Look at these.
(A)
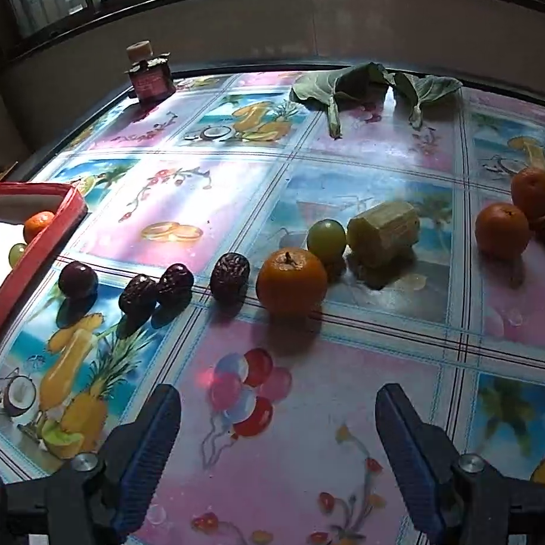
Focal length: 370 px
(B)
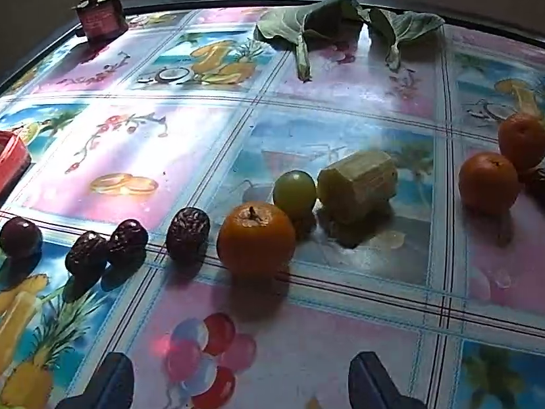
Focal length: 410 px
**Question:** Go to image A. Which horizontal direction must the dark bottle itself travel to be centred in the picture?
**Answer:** Right

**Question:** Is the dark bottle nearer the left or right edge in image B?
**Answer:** Left

